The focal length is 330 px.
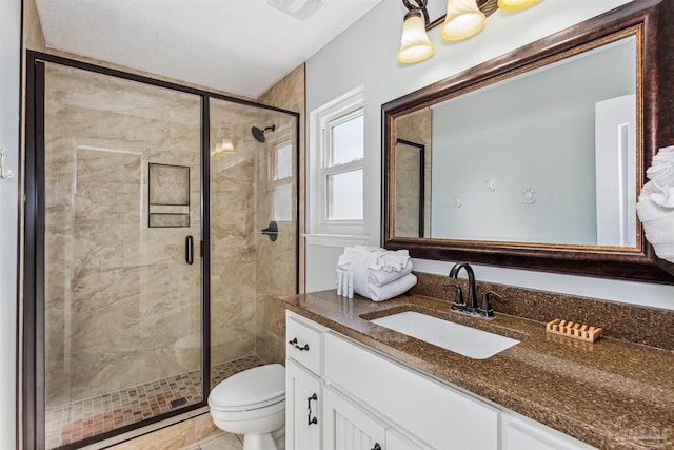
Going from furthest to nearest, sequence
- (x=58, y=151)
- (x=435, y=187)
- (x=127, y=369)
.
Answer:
(x=127, y=369) → (x=58, y=151) → (x=435, y=187)

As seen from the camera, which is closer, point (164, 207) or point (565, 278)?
point (565, 278)

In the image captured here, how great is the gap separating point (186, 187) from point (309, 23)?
1.35m

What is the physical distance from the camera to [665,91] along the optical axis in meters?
0.86

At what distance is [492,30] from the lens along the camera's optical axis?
4.09ft

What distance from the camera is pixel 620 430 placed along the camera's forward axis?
1.67 ft

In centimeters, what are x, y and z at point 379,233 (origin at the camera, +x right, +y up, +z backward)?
(22, -4, -172)

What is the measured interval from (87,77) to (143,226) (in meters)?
0.96

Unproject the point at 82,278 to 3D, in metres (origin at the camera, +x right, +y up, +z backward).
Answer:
(-1.67, -0.35, -2.20)

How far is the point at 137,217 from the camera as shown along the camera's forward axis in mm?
2342

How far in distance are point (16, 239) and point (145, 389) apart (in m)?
1.33

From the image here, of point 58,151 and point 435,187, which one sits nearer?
point 435,187

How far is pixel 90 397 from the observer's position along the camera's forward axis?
2123 mm

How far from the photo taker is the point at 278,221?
2.54 m

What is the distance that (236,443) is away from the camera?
6.52 ft

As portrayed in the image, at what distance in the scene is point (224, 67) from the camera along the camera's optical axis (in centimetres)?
247

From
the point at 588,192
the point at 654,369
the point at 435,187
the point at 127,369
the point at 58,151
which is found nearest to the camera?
the point at 654,369

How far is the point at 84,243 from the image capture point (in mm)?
2156

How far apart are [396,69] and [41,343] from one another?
223cm

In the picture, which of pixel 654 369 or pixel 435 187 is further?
pixel 435 187

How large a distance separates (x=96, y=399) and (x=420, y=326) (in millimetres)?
2154

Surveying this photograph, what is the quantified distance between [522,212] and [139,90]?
227 cm

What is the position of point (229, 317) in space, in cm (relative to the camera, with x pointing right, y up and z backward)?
(-82, -70, -254)
